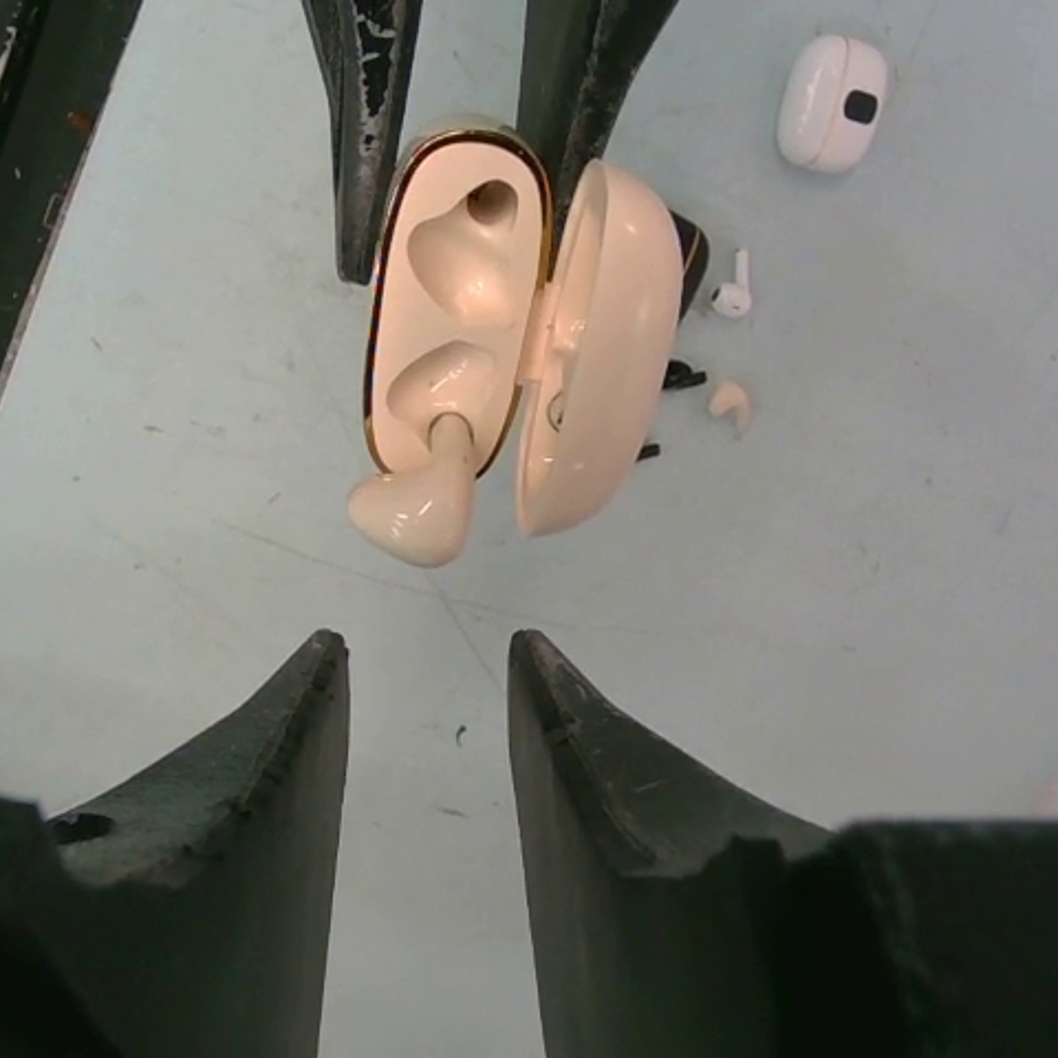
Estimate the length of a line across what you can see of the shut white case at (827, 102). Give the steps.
Physical size ≈ 4.5 cm
Edge pixels: (785, 88), (879, 120)
Apparent size = sqrt((879 - 785)^2 + (120 - 88)^2) = 99 px
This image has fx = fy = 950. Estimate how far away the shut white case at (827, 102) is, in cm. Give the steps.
Depth = focal length * physical size / apparent size = 950 * 4.5 / 99 = 43.2 cm
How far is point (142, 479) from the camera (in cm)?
38.8
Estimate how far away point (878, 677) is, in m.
0.565
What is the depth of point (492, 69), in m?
0.376
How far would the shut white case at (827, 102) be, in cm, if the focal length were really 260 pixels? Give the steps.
Depth = focal length * physical size / apparent size = 260 * 4.5 / 99 = 11.8 cm
